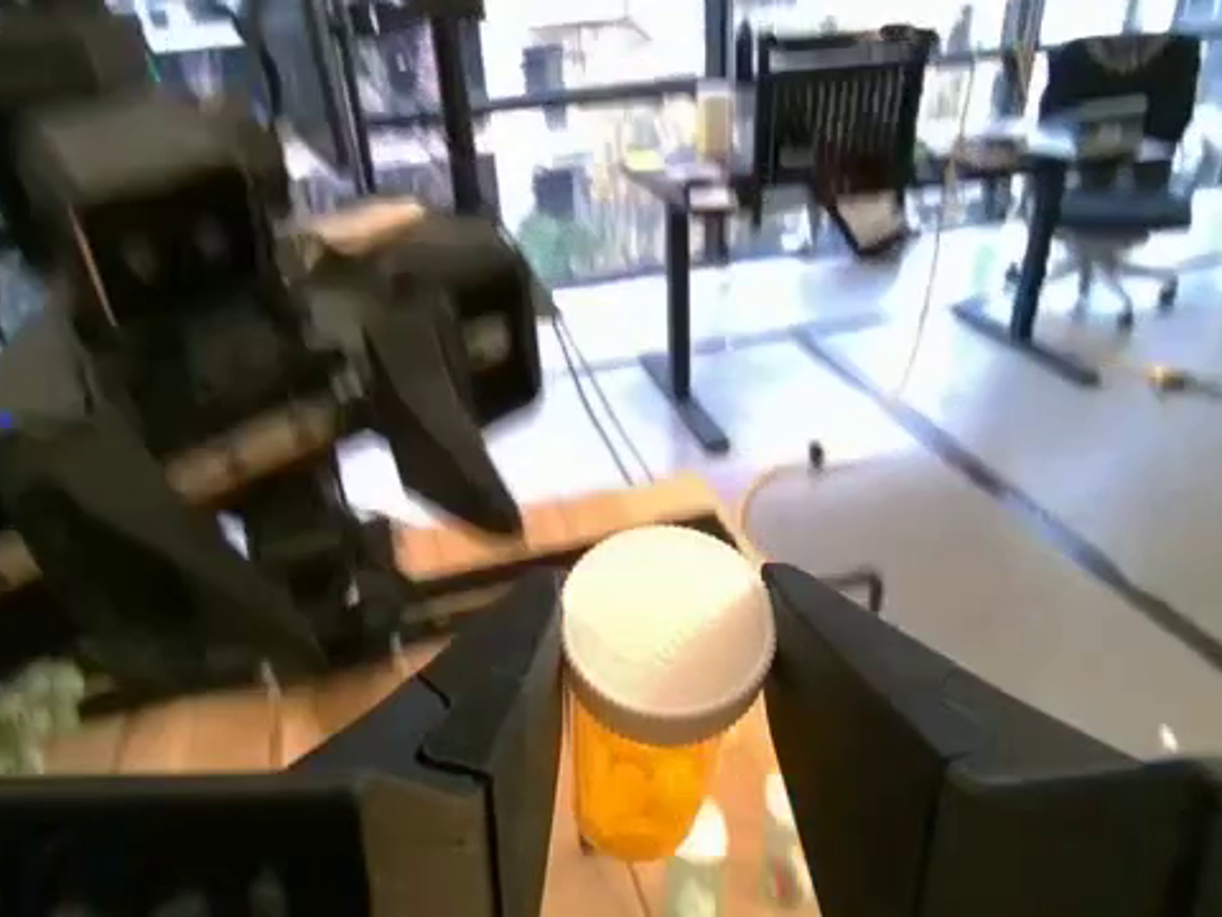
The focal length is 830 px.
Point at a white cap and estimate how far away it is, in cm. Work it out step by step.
Pixel: (665, 602)
Opposite edges: (667, 528), (667, 745)
Size in pixels = 745 - 528 = 217 px
Real size ≈ 2.6 cm
Distance from the camera = focal length · real size / size in pixels = 830 · 2.6 / 217 = 9.9 cm
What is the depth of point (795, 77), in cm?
203.1
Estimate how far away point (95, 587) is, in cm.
18.7
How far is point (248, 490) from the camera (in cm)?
21.5
